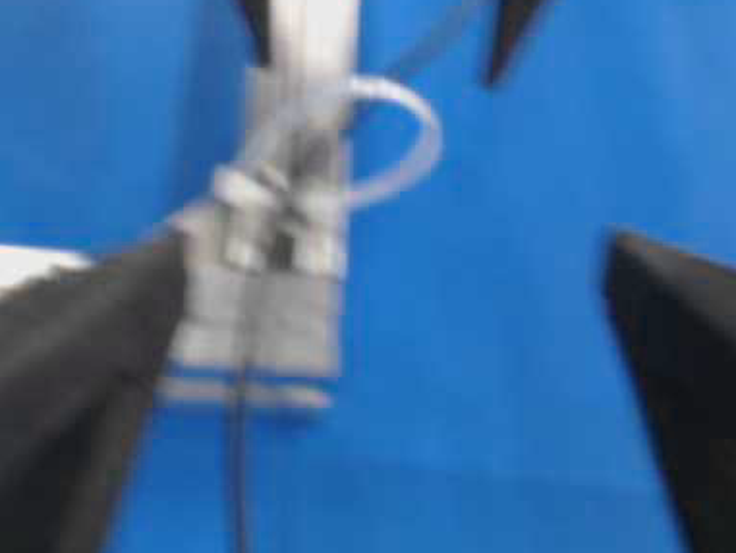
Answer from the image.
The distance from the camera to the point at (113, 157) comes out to 384 mm.
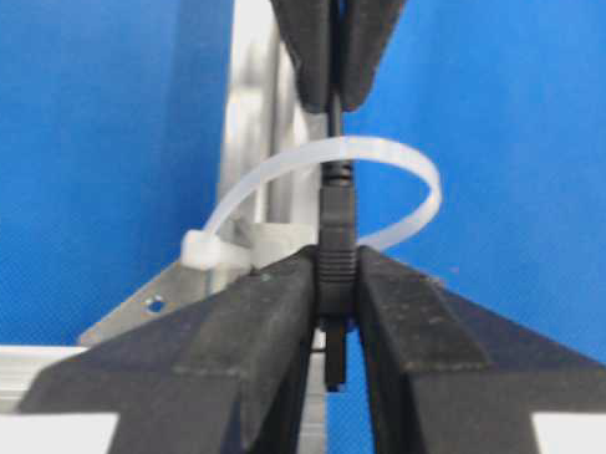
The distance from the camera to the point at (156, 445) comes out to 65 mm.
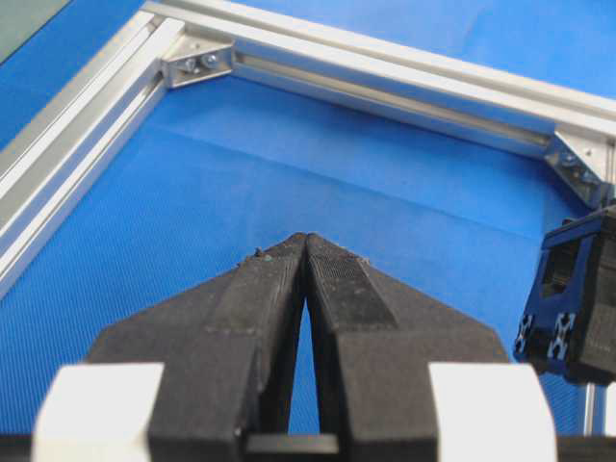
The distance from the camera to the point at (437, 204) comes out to 302 mm.
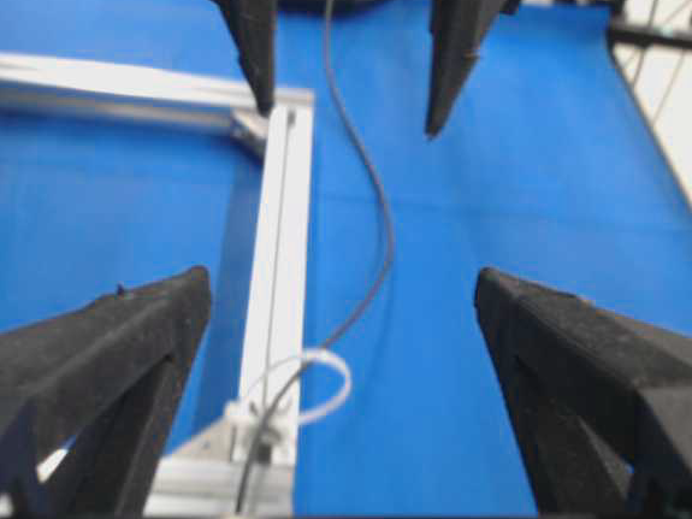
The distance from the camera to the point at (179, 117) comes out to 564 mm.
